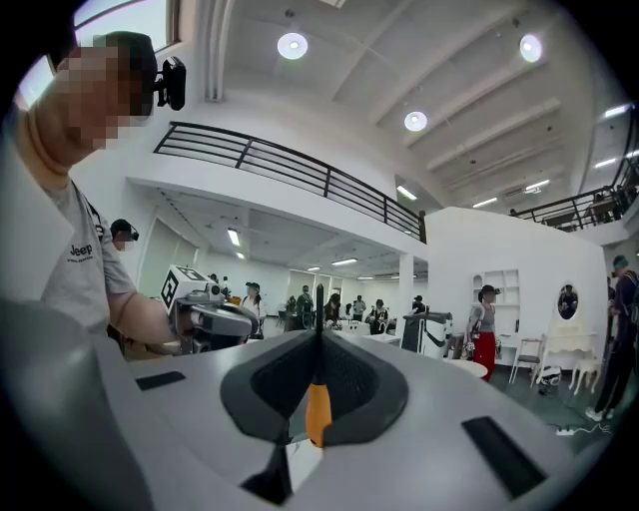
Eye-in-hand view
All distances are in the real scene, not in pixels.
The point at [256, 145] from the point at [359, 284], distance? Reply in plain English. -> Between the point at [256, 145] and the point at [359, 284], the distance is 6.17 m.
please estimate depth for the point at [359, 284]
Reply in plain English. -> The point at [359, 284] lies at roughly 6.58 m from the camera.
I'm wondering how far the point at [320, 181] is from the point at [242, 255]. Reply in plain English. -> The point at [320, 181] lies at a distance from the point at [242, 255] of about 4.50 m.
